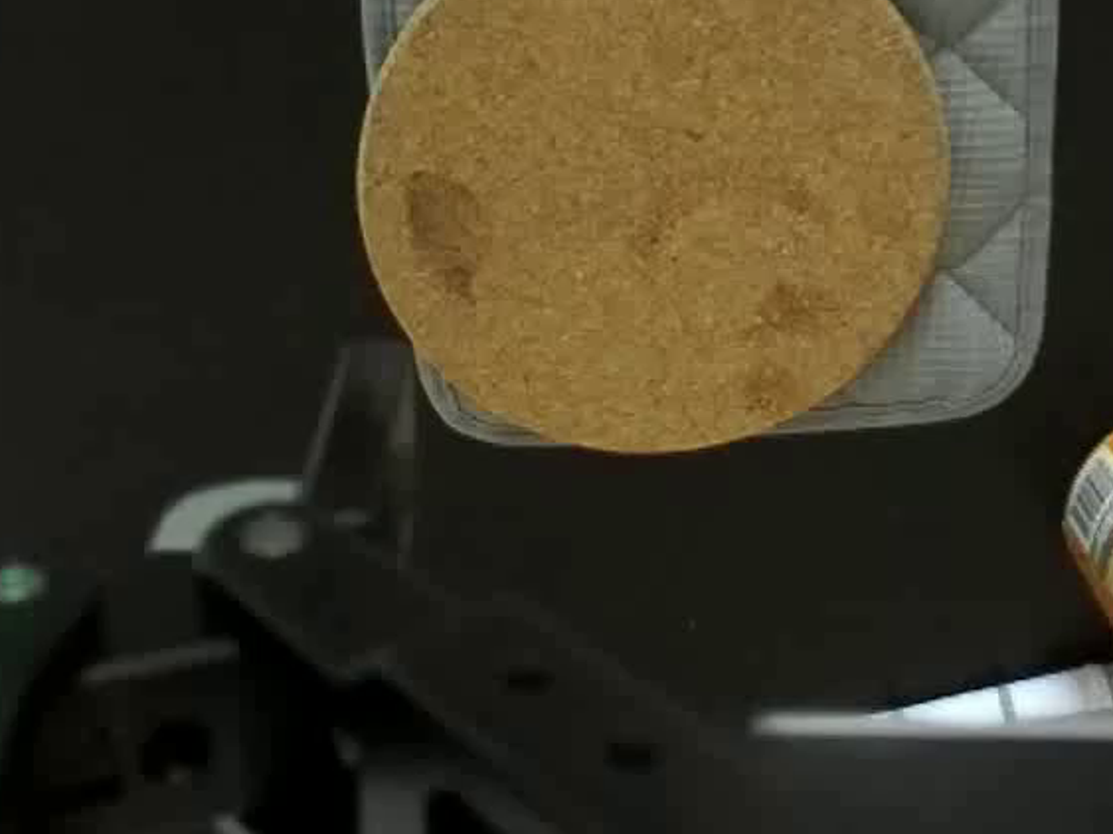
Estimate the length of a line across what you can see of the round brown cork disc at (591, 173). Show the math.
Actual size ≈ 18.1 cm
Edges: (358, 173), (947, 173)
Size in the image = 947 − 358 = 589 px
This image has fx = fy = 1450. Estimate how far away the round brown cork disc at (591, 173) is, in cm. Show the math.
Depth = focal length × actual size ÷ size in the image = 1450 × 18.1 ÷ 589 = 44.6 cm
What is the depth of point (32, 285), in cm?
48.3
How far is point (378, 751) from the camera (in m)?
0.095
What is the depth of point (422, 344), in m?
0.470
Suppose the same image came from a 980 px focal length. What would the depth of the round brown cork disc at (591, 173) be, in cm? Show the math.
Depth = focal length × actual size ÷ size in the image = 980 × 18.1 ÷ 589 = 30.1 cm
